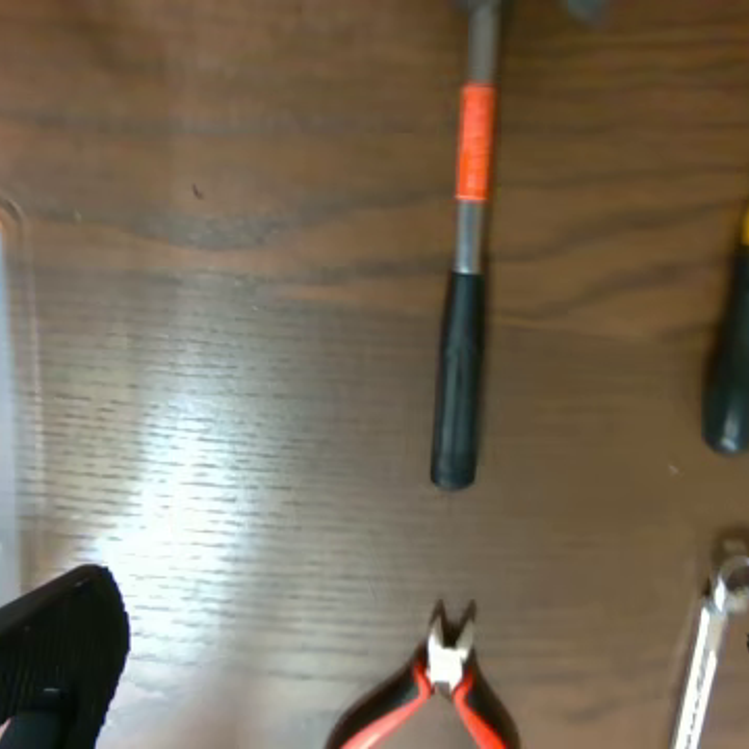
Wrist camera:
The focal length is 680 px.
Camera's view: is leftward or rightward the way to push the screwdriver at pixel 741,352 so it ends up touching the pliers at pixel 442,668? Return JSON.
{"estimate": "leftward"}

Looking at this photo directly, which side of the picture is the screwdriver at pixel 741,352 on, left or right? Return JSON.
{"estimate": "right"}

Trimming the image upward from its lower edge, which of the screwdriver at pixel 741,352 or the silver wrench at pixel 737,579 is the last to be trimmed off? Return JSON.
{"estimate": "the screwdriver"}

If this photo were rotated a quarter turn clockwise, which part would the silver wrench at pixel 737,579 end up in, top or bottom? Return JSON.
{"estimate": "bottom"}

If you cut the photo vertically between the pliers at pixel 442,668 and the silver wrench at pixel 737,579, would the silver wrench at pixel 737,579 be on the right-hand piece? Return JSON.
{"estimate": "yes"}

